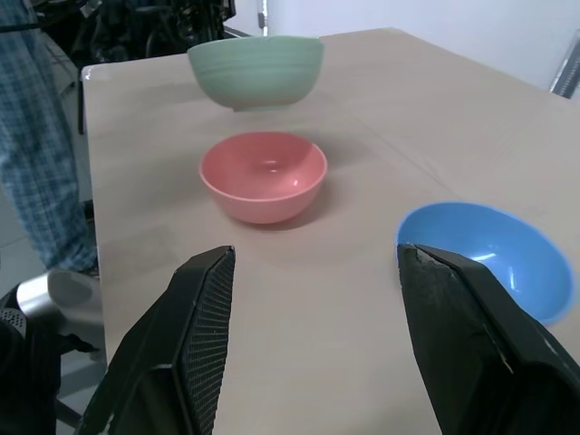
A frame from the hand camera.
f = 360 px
Whats the length of the green bowl at pixel column 255, row 72
11.7 cm

How far would I have to move to get from the blue bowl at pixel column 528, row 265 to the green bowl at pixel column 255, row 72 in a straight line?
28.6 cm

how wide is the green bowl at pixel column 255, row 72, more than 12 cm? Answer yes or no.
no

Nearer to camera: the blue bowl at pixel column 528, row 265, or the pink bowl at pixel column 263, row 176?
the blue bowl

distance from camera to the green bowl at pixel column 255, row 72?
31.9 cm

